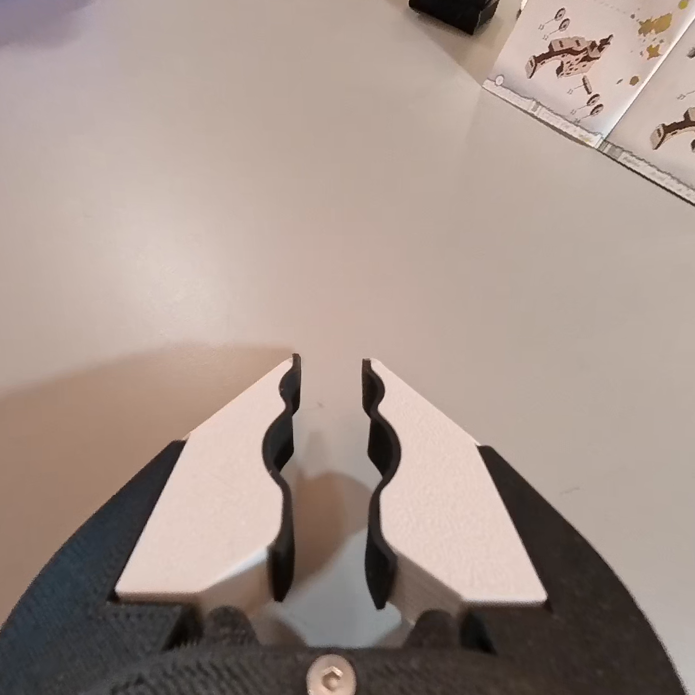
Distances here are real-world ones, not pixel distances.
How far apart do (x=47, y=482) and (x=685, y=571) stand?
9.61 inches

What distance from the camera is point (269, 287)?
0.658 ft

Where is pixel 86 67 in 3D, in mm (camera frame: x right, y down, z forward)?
(-161, -169, 269)

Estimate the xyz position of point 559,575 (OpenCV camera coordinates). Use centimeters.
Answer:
(3.4, 3.7, 6.3)

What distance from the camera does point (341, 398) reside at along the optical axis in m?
0.175

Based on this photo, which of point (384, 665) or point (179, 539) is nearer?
point (384, 665)

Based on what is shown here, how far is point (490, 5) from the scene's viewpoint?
337mm

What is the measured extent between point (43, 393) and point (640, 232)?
12.22 inches

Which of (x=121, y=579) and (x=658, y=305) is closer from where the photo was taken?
(x=121, y=579)

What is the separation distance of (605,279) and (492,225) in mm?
65

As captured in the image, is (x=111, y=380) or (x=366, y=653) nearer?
(x=366, y=653)

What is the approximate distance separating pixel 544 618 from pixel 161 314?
0.593ft

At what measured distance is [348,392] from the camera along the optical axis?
177mm

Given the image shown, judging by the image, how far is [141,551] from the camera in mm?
65

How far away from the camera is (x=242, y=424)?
0.097m

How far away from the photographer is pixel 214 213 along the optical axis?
8.70 inches

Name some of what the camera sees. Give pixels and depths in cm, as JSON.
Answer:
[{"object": "folded instruction sheet", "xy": [671, 56], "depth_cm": 25.2}, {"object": "bare grey table", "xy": [215, 173], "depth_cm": 23.6}]

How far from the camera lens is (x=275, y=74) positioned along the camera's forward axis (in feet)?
0.938
